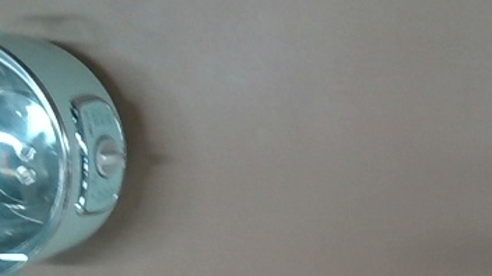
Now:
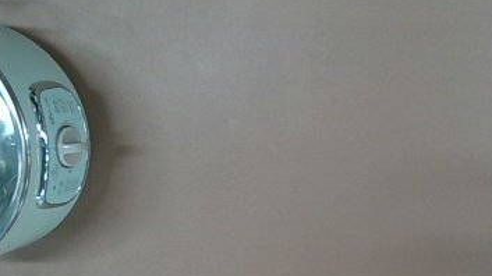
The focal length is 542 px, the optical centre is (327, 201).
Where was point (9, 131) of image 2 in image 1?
[50, 141]
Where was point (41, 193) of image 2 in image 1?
[80, 200]
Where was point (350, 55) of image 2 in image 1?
[377, 66]
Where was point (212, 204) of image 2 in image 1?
[242, 211]
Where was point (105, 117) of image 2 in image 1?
[140, 128]
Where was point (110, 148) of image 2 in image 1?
[145, 157]
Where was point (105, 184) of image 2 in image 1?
[140, 192]
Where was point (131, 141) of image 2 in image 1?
[165, 150]
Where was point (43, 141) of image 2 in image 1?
[83, 151]
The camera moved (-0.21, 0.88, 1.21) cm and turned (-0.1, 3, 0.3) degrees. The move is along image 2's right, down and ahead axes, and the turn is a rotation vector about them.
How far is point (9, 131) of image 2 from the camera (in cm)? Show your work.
Same point in image 1: (50, 141)
Lens distortion: small
Without the rotation = (50, 141) rotated by (0.1, -3, -0.3) degrees = (13, 140)
Disparity in y = 140 - 131 = 9 px, too small to triangulate
Depth: about 54.1 cm
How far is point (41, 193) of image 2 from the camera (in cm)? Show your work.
Same point in image 1: (80, 200)
Lens distortion: small
Without the rotation = (80, 200) rotated by (0.1, -3, -0.3) degrees = (45, 200)
Disparity in y = 200 - 193 = 7 px, too small to triangulate
Depth: about 50.4 cm
